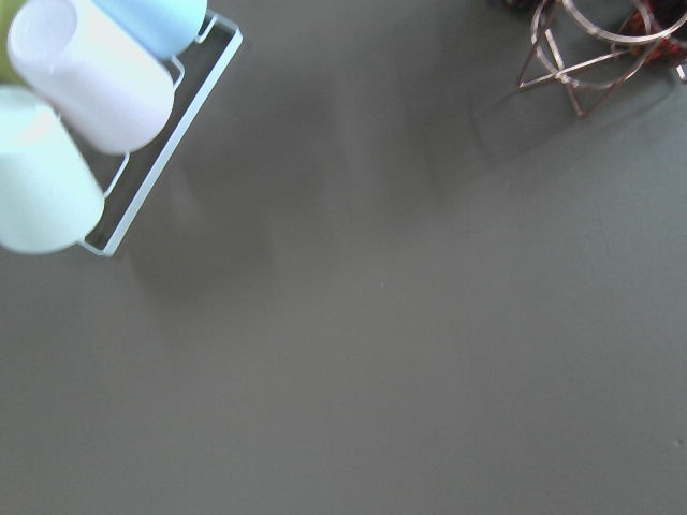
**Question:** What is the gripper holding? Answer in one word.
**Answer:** Nothing

**Question:** From the camera, how far is the rack at 158,168? [centimeters]
**Answer:** approximately 43.9 cm

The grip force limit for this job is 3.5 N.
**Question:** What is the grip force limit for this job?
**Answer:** The grip force limit is 3.5 N.

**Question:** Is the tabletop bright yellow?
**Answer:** No, it's grey.

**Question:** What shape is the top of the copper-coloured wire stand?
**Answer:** The top of the wire stand is a round ring.

**Question:** Along the viewing direction, how far away is the spot at 587,159? [centimeters]
**Answer:** approximately 41.1 cm

